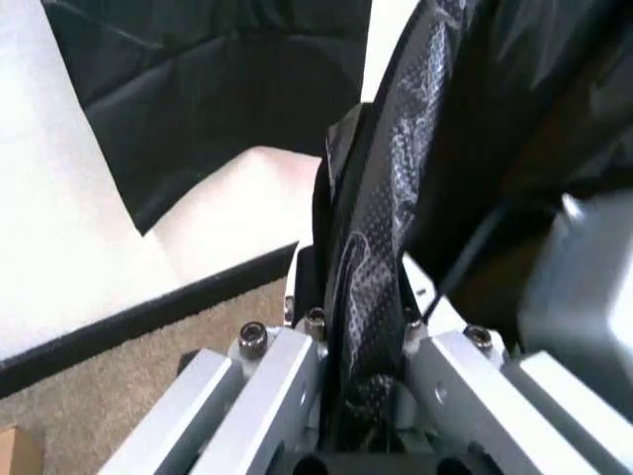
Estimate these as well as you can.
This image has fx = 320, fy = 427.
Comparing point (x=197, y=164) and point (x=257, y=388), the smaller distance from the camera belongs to point (x=257, y=388).
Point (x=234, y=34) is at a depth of 33 centimeters.
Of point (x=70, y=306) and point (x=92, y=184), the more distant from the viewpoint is point (x=70, y=306).
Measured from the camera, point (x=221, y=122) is 37 centimeters away.
